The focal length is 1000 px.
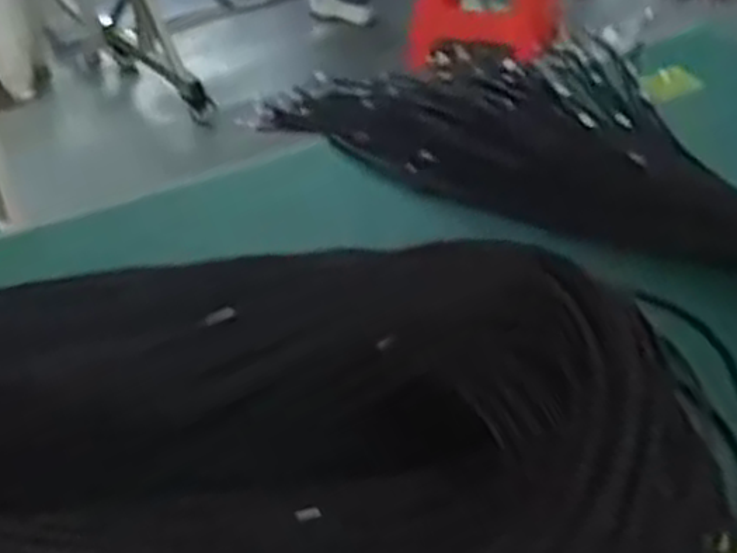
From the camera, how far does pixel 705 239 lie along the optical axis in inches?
31.60

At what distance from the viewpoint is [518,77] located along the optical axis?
3.297 feet

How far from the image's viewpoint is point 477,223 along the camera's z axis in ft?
2.604

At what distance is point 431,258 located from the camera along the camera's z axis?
1.833 ft

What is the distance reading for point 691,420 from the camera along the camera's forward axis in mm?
654

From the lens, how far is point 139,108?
110.15 inches

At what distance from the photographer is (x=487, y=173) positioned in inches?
32.46

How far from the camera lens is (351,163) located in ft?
2.936

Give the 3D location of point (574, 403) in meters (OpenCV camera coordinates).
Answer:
(0.096, 0.063, 0.507)

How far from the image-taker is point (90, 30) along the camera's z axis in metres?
2.722

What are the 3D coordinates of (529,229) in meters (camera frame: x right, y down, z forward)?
(0.113, -0.034, 0.771)

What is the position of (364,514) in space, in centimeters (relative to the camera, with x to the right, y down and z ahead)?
(-0.5, 12.3, 51.8)
